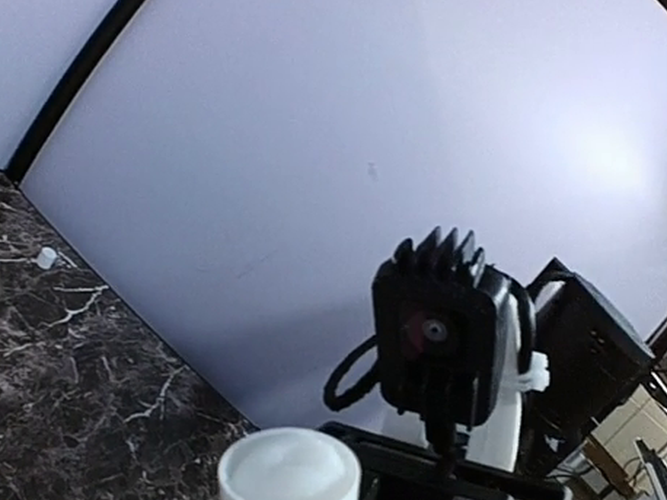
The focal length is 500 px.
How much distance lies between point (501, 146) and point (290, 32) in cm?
35.9

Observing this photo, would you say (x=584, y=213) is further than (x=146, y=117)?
No

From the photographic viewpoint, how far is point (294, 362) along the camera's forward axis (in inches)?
29.98

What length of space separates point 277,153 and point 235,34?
21.0 centimetres

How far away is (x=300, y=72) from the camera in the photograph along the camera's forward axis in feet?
2.388

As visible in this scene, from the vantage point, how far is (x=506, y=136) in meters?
0.696

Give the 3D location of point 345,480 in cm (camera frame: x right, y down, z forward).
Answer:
(0.2, 3.2, 6.6)

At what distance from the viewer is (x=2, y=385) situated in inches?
15.88

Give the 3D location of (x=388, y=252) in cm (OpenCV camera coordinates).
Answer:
(8.0, 0.4, 73.1)

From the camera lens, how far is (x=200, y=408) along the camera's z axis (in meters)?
0.638

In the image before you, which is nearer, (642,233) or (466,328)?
(466,328)

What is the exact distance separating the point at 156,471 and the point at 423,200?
50.6 cm

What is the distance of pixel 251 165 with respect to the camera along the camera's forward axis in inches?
29.46

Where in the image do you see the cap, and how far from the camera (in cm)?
[287,486], 6.4 cm

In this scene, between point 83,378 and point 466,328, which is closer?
point 466,328

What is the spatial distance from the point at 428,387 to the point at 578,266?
2.128ft

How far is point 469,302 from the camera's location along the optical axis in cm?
12.6

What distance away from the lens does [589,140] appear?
0.679m
